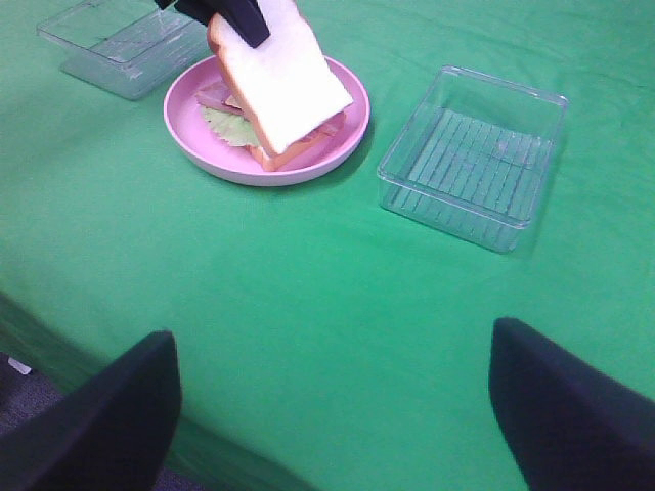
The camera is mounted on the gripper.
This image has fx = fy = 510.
Question: Please report the distance between the lens and the plate at <223, 161>. Report lengths in centimetres. Tell me briefly.
Answer: That's 49.0 cm.

Question: Is the gripper currently to the right of the plate at <223, 161>, so that it must move left? (yes/no)
Answer: Yes

